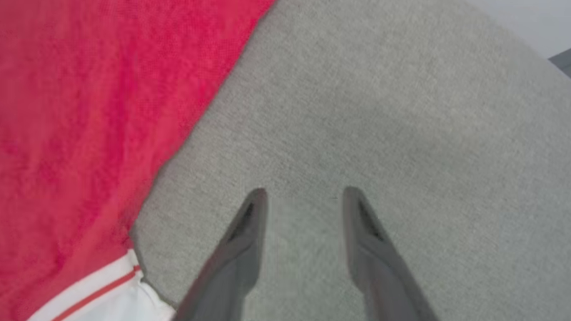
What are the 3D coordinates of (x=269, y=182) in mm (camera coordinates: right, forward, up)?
(-11, 207, -15)

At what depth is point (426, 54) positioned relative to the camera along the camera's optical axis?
0.227 meters

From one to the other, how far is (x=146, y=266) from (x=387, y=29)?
0.235 m

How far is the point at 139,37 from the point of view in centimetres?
19.7

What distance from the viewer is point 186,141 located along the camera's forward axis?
205 millimetres

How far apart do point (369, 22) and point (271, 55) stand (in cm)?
8.0

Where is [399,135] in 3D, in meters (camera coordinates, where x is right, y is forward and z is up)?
(0.081, 0.217, 0.017)

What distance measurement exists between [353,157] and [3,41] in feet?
0.780

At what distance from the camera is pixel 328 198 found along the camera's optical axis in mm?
210

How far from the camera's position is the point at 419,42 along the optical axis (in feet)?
0.746

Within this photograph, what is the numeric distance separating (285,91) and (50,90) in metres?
0.147

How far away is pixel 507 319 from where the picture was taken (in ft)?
0.720

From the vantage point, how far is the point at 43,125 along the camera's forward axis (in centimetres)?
18.6

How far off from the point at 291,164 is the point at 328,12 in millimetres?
115

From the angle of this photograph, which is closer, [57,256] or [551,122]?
[57,256]

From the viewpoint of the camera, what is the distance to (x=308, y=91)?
213 mm

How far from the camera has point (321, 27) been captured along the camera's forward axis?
0.717 feet

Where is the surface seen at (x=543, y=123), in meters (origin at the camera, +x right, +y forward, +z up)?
(0.210, 0.240, 0.030)

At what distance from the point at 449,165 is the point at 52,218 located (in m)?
0.259
